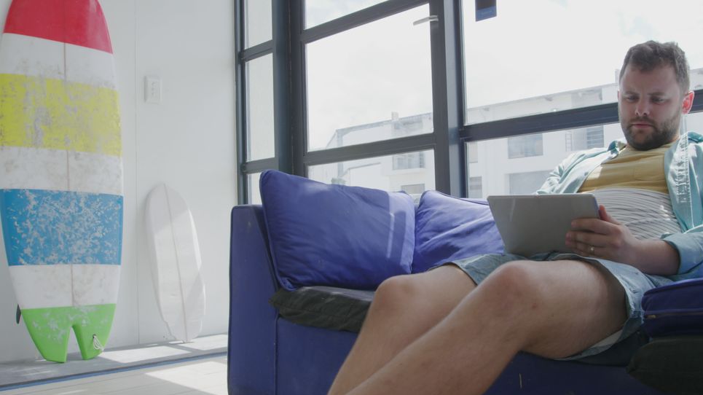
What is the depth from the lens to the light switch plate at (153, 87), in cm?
362.9
